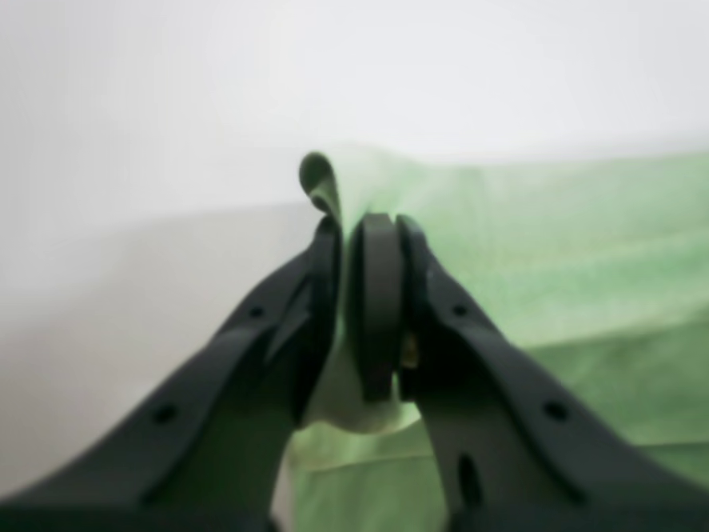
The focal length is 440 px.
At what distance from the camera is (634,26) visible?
0.18m

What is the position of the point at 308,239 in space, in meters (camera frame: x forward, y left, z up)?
(0.210, 0.022, 0.013)

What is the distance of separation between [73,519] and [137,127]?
0.23 metres

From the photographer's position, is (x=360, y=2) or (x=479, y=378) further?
(x=360, y=2)

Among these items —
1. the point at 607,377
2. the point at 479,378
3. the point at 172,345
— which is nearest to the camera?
the point at 479,378

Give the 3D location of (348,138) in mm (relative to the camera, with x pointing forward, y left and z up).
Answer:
(206, 3, 60)

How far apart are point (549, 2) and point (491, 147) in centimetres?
6.8

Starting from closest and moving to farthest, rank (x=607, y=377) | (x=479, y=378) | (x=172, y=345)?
(x=479, y=378), (x=607, y=377), (x=172, y=345)

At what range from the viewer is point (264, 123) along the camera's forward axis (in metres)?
0.22

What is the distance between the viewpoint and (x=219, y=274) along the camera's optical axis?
220mm

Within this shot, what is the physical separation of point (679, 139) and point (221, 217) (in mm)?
207

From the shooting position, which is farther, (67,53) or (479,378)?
(67,53)

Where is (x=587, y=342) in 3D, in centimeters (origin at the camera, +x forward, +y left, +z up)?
(15.7, -8.6, -2.8)

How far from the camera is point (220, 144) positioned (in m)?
0.22

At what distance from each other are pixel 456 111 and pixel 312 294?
13.7 cm

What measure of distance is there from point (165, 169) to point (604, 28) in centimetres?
21.6

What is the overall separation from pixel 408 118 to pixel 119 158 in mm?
155

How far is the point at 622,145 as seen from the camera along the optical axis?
0.18 metres

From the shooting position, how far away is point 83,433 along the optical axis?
9.26 inches

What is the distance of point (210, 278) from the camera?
22.1cm

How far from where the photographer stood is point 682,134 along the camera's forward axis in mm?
174

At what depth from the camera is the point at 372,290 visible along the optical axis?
0.309 feet
